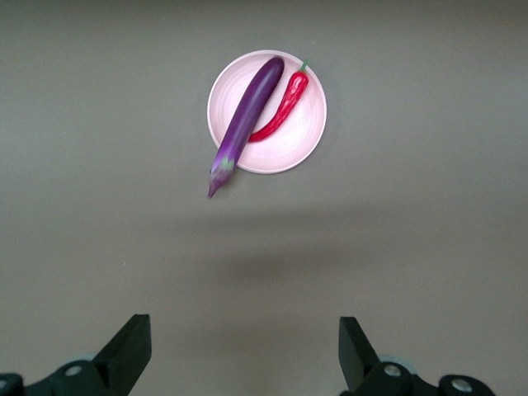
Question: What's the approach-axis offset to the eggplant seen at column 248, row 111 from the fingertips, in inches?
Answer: Approximately 14.0 in.

